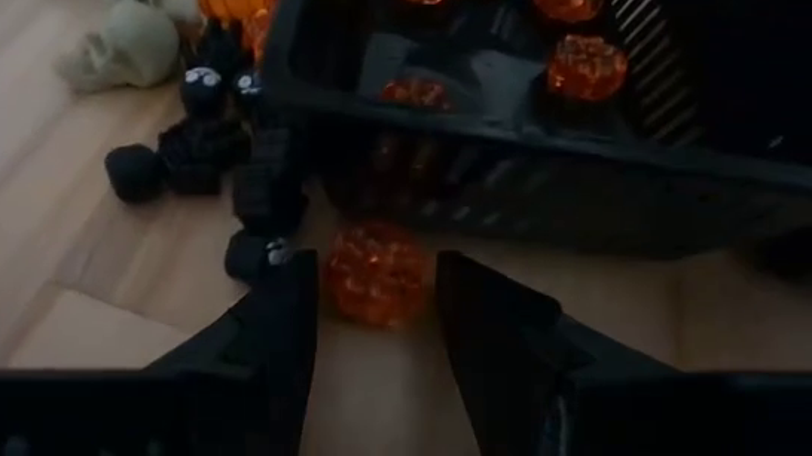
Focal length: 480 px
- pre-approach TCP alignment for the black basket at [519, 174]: Right 2.2 centimetres, up 2.8 centimetres
